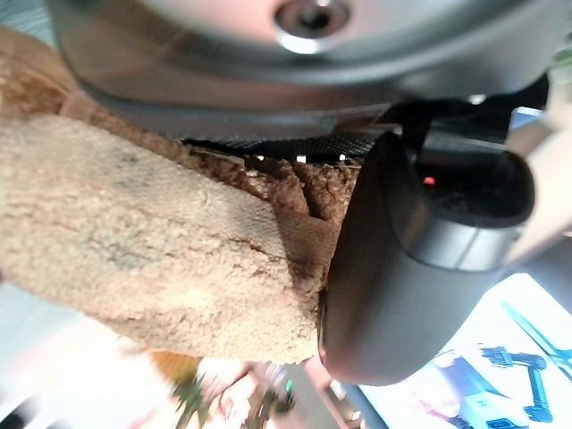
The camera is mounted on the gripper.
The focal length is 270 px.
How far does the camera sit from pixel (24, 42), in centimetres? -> around 8.6cm
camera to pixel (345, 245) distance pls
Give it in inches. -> around 3.1in
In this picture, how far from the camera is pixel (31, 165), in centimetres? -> around 8.1cm
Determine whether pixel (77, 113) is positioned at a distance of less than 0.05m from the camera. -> no
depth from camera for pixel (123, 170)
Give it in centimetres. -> around 8.7cm
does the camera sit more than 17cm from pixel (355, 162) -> no
